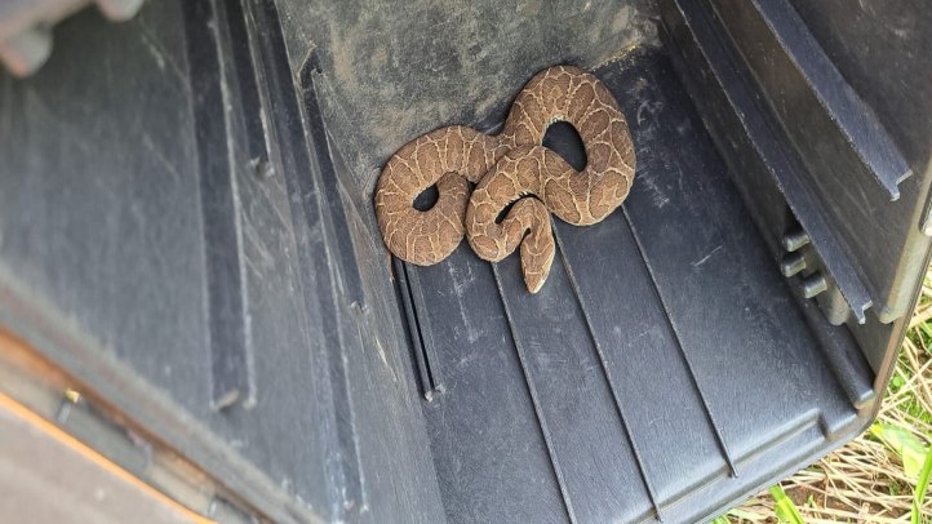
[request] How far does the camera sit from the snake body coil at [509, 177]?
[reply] 85.4 cm.
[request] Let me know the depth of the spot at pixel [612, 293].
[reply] 78.7 cm.
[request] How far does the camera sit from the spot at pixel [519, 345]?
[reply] 78.1 cm.
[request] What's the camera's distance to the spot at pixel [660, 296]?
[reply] 77.7 cm.
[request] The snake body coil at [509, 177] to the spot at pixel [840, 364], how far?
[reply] 23.4 cm.
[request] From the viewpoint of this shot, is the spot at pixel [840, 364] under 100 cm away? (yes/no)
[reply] Yes.
